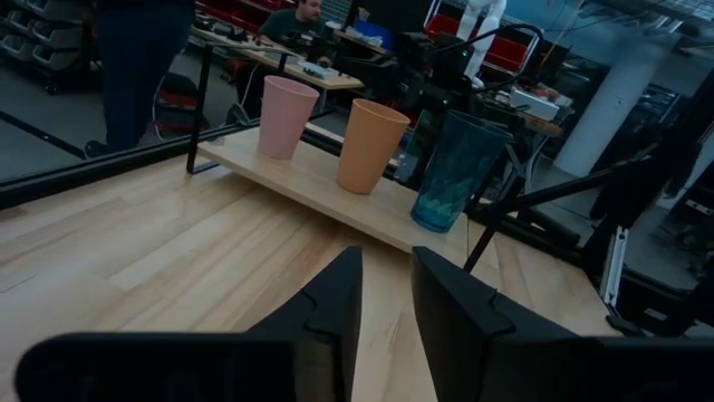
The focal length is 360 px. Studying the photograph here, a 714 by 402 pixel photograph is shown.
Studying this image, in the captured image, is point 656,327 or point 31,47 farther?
point 31,47

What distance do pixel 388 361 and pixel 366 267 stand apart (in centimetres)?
14.1

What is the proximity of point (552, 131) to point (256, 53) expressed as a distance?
6.506ft

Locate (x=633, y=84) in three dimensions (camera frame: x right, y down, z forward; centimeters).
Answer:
(325.9, -143.5, 425.4)

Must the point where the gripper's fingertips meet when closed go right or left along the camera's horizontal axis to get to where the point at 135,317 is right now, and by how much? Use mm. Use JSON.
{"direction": "left", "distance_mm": 191}

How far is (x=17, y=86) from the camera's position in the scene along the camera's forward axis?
8.040 feet

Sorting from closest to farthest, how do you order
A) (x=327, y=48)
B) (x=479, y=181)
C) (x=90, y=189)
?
(x=90, y=189) < (x=479, y=181) < (x=327, y=48)

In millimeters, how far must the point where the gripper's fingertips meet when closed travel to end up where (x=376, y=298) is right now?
321

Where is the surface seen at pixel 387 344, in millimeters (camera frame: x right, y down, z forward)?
(28, 140, 362)

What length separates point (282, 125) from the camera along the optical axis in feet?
1.726

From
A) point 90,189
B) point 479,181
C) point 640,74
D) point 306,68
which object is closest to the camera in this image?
point 90,189

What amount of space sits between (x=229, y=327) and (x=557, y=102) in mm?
3268

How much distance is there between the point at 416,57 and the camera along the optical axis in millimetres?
579

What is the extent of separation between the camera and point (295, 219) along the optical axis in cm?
50.6

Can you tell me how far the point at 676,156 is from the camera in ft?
2.057

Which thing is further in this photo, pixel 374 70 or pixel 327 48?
pixel 327 48

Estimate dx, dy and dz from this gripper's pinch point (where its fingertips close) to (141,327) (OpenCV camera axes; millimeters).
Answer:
(-183, 78, 173)

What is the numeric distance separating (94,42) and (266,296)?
10.745 feet

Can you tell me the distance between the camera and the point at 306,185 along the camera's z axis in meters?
0.508

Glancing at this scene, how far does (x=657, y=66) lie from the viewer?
4168 mm

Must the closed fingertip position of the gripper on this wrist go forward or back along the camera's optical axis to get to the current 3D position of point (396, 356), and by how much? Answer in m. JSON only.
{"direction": "forward", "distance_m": 0.241}

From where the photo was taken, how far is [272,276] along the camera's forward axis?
1.275 ft

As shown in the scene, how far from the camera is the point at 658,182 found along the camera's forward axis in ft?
2.122

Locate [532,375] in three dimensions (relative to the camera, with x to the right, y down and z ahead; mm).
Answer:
(23, 23, 48)

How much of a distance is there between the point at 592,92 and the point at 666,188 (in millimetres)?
4587

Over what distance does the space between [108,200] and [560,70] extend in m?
5.140

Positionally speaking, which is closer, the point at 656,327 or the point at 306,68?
the point at 656,327
